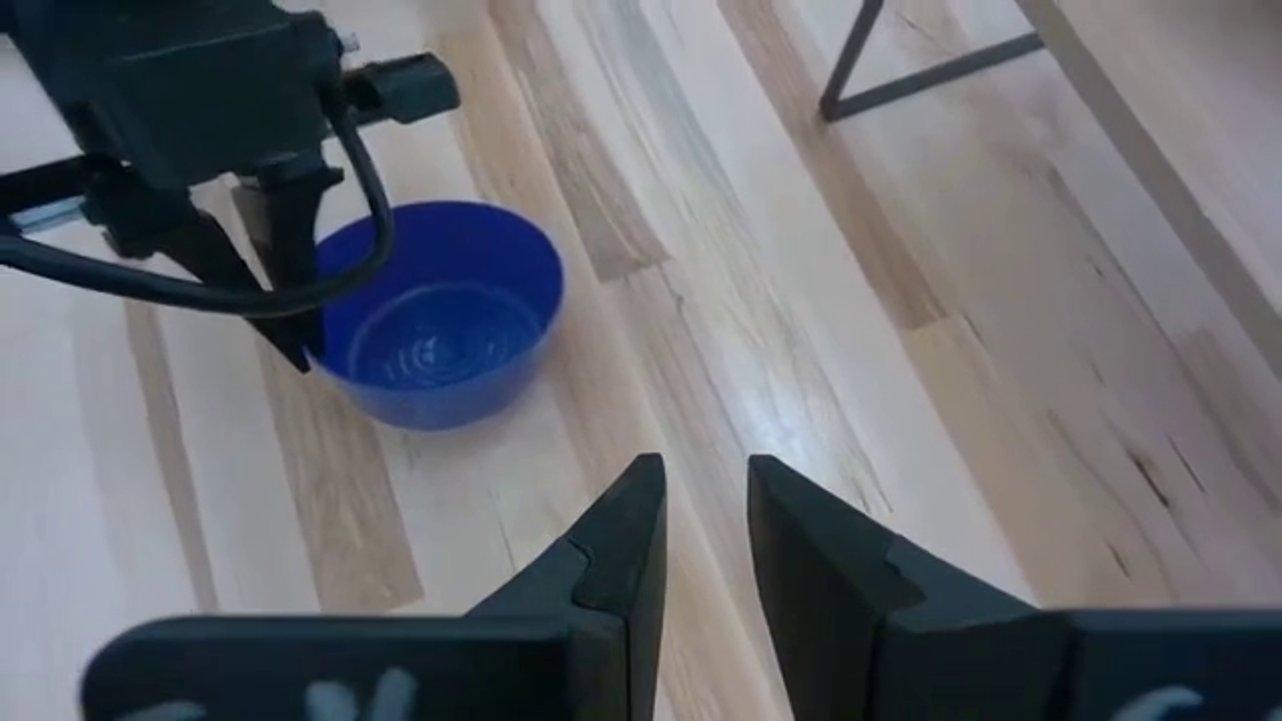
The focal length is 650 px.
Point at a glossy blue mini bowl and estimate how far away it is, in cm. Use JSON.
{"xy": [437, 331], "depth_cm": 32.5}
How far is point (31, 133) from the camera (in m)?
0.365
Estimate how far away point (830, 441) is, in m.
0.318
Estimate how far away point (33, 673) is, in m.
0.286
